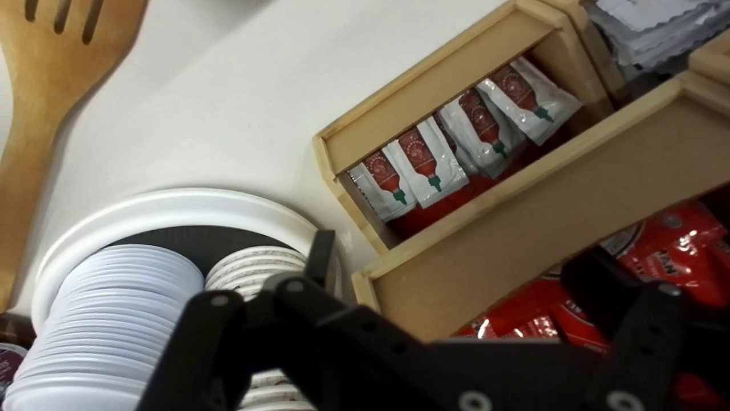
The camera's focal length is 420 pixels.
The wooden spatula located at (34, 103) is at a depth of 23 centimeters.
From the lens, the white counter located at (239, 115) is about 27 centimeters away.
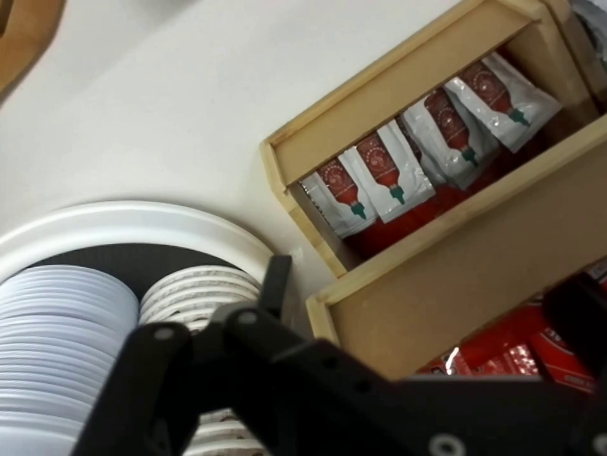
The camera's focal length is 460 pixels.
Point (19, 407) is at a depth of 23 centimeters.
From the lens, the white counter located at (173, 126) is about 27 centimeters away.
